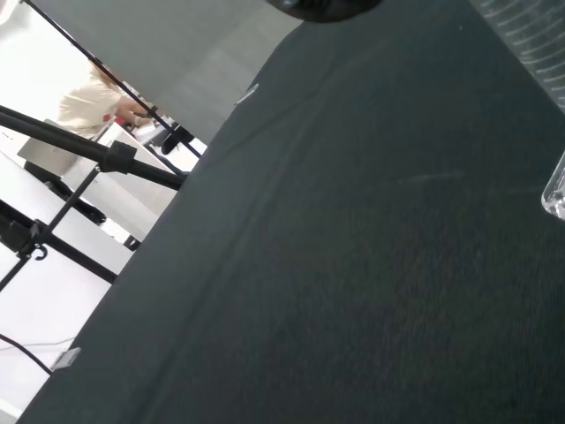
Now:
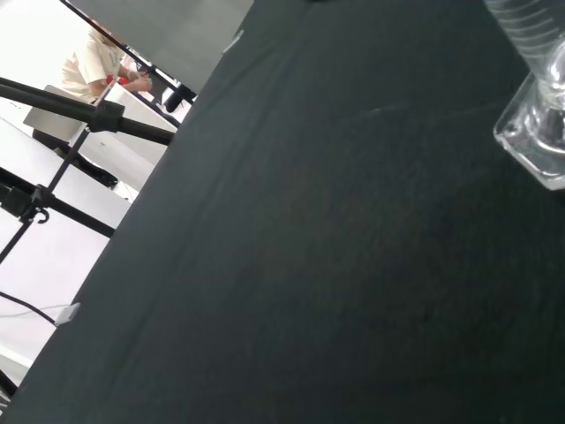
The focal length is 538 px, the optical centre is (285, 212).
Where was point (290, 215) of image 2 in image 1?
[331, 275]
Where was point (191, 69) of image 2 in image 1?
[191, 114]
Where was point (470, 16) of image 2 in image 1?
[525, 92]
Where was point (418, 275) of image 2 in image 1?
[498, 355]
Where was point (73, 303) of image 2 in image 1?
[72, 347]
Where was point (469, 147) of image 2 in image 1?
[542, 224]
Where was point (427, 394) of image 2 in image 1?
out of view
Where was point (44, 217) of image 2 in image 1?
[42, 254]
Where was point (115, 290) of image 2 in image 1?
[122, 337]
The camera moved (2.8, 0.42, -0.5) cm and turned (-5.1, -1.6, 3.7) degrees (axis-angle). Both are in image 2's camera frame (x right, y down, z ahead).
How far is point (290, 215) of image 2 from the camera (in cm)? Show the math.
Match in image 1: (331, 275)
Lens distortion: small
With the camera's turn undone = (331, 275) rotated by (5.1, 1.6, -3.7) degrees = (348, 223)
Shift in x = 348 - 290 = 58 px
Pixels from centre = 348 - 285 = 63 px
Depth = (focal length * move right - pixels from centre * move ahead) / shift = (538 * 2.8 - 63 * (-0.5)) / 58 = (1506.4 - (-31.5)) / 58 = 1537.9 / 58 = 26.5 cm
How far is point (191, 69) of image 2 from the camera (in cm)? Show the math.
Match in image 1: (191, 114)
Lens distortion: small
With the camera's turn undone = (191, 114) rotated by (5.1, 1.6, -3.7) degrees = (197, 70)
Shift in x = 197 - 191 = 6 px, too small to triangulate
Depth by eye ~ 248.8 cm
